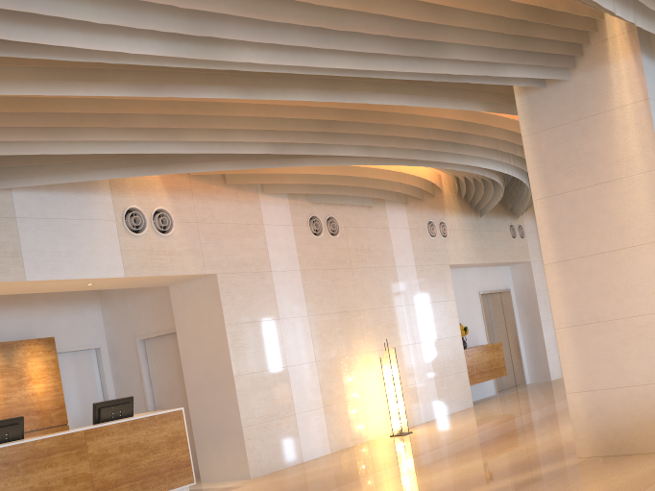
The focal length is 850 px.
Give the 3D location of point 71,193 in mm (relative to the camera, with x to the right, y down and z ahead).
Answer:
(-2709, -534, 9424)

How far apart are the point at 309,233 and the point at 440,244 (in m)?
3.63

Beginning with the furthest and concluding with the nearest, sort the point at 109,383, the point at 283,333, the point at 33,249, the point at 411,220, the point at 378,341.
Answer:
the point at 411,220 → the point at 378,341 → the point at 109,383 → the point at 283,333 → the point at 33,249

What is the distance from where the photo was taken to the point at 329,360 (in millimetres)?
12154

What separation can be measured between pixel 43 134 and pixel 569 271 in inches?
190

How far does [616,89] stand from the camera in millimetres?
7631

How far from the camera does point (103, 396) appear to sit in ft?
40.5

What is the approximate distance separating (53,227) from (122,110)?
2016 millimetres

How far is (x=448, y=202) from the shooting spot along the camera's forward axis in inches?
620

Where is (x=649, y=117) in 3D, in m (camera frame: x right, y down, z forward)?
(2.84, -1.13, 7.44)

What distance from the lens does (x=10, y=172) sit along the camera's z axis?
8.64 meters

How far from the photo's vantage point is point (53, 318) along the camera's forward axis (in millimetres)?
11908

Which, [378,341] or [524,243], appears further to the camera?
[524,243]

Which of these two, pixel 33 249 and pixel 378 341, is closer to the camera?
pixel 33 249

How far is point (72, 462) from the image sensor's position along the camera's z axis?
8.68 m

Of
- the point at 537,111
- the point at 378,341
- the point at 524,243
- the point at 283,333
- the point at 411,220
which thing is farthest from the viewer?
the point at 524,243

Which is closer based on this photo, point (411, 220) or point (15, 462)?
point (15, 462)

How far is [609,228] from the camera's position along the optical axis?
7648 mm

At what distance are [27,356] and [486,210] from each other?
8683 millimetres

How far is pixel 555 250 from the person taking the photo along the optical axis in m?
7.97

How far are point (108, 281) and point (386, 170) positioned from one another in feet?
16.3

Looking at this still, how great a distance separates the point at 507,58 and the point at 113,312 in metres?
7.23

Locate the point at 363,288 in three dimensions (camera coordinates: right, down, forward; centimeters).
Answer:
(56, 67, 1314)
